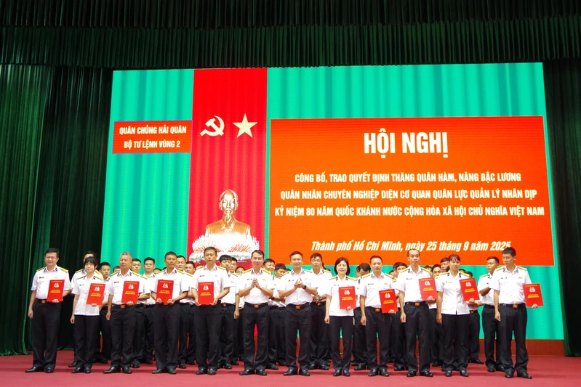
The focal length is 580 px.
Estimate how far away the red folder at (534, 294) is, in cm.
780.0
